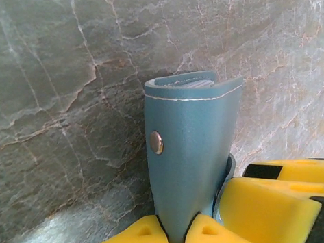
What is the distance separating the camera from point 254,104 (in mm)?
180

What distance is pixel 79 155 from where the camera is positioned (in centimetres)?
9.7

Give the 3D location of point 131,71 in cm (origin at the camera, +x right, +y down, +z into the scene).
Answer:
(-1.2, -1.9, 10.5)

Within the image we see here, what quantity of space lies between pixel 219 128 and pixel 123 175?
0.049 meters

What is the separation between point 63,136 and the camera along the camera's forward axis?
0.091m

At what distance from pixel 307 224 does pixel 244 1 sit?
0.401 ft

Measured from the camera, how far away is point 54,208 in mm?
94

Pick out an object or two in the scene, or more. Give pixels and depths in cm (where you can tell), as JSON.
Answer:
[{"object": "table", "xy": [39, 105], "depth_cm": 8.4}, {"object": "credit cards", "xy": [200, 83]}]

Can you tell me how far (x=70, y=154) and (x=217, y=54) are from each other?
0.292 ft

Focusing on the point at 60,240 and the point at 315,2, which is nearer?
the point at 60,240

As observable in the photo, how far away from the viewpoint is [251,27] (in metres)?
0.158

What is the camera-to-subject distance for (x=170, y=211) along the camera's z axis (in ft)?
0.251

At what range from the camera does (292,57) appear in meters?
0.207

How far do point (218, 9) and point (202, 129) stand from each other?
0.085 metres

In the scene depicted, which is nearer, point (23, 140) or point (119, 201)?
point (23, 140)

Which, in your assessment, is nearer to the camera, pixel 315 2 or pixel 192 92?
pixel 192 92

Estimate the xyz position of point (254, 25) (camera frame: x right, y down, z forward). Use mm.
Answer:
(55, -57, 160)

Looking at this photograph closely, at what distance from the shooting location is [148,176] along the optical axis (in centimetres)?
12.3
